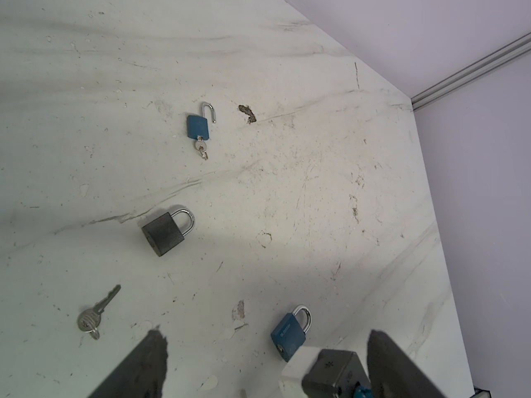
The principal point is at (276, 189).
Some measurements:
Where would the ringed key be in the camera's coordinate system (x forward, y left, z up)? Give x, y, z in centimeters.
23.0, 14.8, -10.1
Tell me the x, y, z offset in centimeters from the gripper's fingertips to the closed blue padlock, along camera axes x forward, y left, z up.
23.5, -2.2, -10.9
